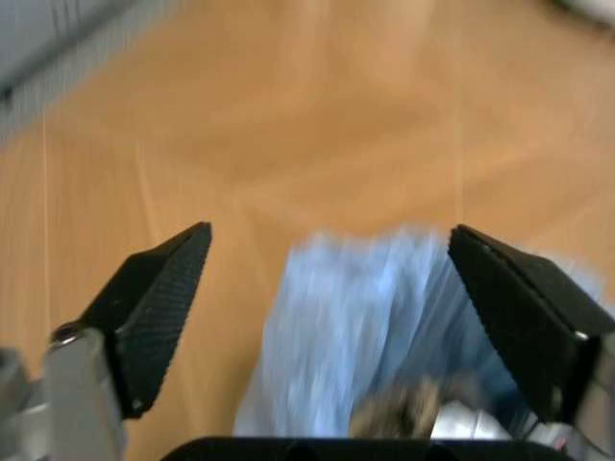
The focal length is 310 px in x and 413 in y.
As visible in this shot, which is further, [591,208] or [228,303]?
[591,208]

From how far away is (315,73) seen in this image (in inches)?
29.78

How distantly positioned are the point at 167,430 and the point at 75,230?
28.6 centimetres

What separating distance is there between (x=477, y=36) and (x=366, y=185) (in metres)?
0.70

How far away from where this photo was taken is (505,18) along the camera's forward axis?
1.07 metres

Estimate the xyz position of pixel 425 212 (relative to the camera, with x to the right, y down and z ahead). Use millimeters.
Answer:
(221, -28, 581)

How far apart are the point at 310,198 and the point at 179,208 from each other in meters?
0.23

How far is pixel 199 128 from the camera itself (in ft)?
2.02

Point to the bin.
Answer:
[384, 316]

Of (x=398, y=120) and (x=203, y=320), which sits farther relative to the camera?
(x=398, y=120)

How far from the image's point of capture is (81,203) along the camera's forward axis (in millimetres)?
503

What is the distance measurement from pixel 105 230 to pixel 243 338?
26.1cm

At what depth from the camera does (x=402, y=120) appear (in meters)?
0.71

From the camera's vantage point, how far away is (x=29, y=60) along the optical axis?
635 mm

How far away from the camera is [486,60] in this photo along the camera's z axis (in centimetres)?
90.7

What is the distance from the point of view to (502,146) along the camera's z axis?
712 mm

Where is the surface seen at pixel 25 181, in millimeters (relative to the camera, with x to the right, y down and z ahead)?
(-469, -64, 514)

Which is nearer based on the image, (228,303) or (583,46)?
(228,303)
